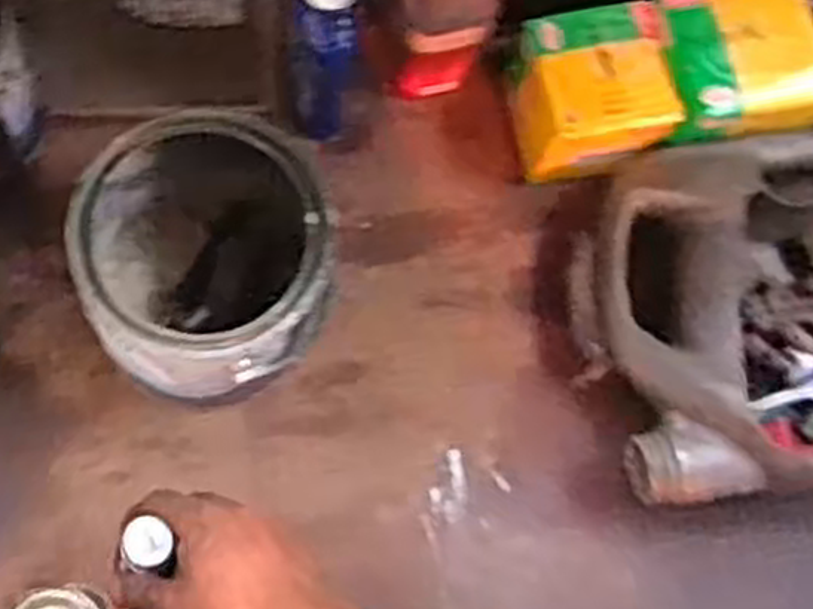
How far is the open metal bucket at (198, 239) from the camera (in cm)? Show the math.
Edge pixels: (198, 109), (198, 405)
Real size ≈ 19.0 cm
Size in pixels = 405 - 109 = 296 px
Focal length ≈ 1180 px
Distance = focal length · real size / size in pixels = 1180 · 19.0 / 296 = 75.7 cm
